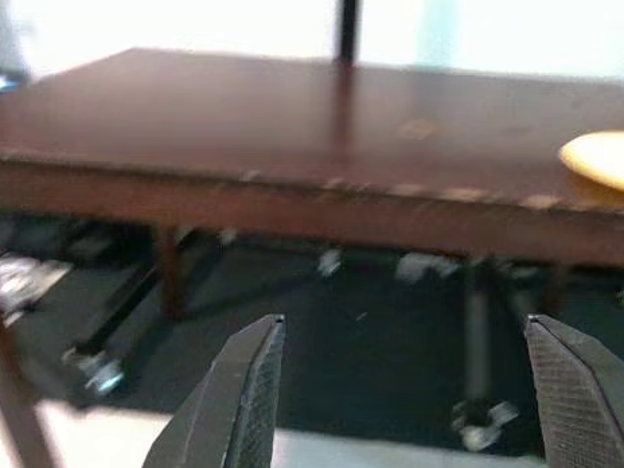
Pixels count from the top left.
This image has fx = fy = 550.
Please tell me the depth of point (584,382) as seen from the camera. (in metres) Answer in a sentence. The camera is separated from point (584,382) by 0.080 metres.
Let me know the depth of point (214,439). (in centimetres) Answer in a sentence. Point (214,439) has a depth from the camera of 7.4 centimetres.
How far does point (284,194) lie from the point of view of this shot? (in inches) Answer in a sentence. Seen from the camera, point (284,194) lies at a depth of 20.0 inches.
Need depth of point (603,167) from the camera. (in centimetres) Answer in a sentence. The z-distance from the camera to point (603,167) is 55.3 centimetres.
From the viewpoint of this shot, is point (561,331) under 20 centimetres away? yes
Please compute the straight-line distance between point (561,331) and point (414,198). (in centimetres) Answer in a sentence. The actual distance between point (561,331) and point (414,198) is close to 40.0 centimetres.
